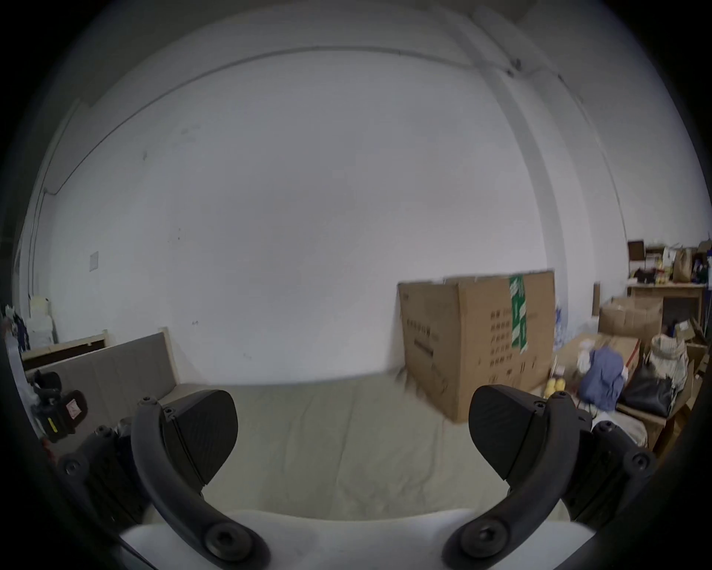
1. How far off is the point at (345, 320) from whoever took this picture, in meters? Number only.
1.150
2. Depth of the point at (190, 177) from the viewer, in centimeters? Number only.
101.4
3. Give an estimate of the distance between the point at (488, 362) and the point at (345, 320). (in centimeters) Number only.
75.6
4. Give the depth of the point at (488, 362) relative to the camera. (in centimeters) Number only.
59.0
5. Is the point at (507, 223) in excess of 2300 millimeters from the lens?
no
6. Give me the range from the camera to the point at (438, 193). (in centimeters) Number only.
120.0
